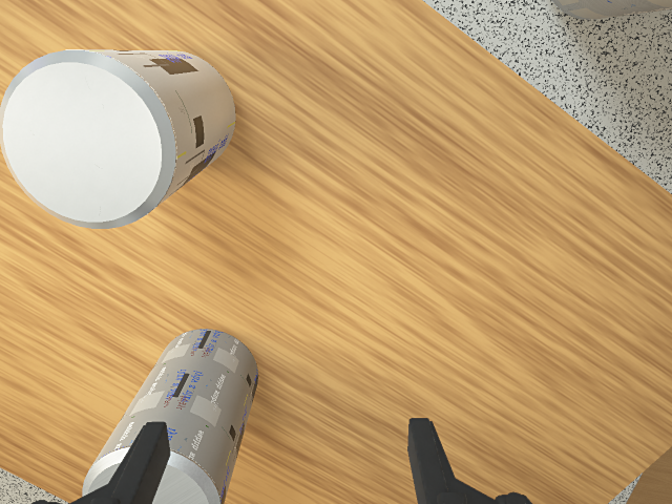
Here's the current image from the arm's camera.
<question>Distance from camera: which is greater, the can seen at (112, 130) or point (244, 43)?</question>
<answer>That would be point (244, 43).</answer>
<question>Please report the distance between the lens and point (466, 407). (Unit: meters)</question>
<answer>Depth: 0.380 meters.</answer>
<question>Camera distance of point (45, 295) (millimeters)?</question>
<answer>I'd estimate 359 millimeters.</answer>
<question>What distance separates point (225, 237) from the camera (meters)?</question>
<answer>Roughly 0.343 meters from the viewpoint.</answer>
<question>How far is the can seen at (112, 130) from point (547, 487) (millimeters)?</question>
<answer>Estimated: 374 millimeters.</answer>
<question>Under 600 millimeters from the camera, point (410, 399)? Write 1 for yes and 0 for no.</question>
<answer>1</answer>
